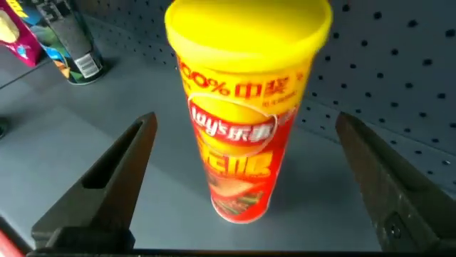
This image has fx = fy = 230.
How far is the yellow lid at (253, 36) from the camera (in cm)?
8.8
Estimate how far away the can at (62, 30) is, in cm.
31.7
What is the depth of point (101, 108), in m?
0.36
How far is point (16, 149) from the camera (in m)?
0.31
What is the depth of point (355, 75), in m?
0.25
